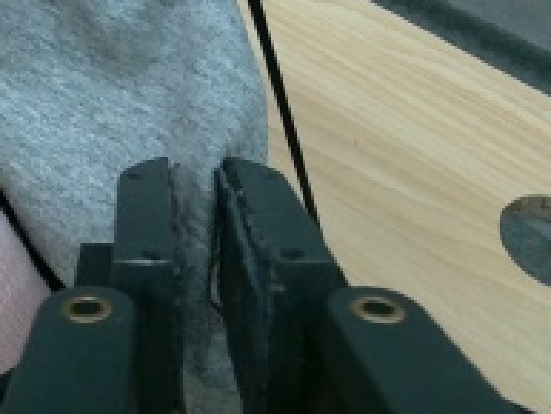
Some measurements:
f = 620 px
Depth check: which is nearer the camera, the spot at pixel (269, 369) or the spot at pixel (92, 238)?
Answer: Of the spot at pixel (269, 369) and the spot at pixel (92, 238), the one in front from the camera's view is the spot at pixel (269, 369).
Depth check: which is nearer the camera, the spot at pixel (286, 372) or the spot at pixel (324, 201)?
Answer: Of the spot at pixel (286, 372) and the spot at pixel (324, 201), the one in front from the camera's view is the spot at pixel (286, 372).
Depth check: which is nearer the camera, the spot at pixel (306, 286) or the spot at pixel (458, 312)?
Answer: Of the spot at pixel (306, 286) and the spot at pixel (458, 312), the one in front from the camera's view is the spot at pixel (306, 286).
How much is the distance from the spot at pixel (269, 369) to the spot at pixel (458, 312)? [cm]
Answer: A string stretched from the spot at pixel (269, 369) to the spot at pixel (458, 312) would measure 21.7 cm.
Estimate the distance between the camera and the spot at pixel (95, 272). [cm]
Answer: In this image, the depth of the spot at pixel (95, 272) is roughly 8.8 cm.
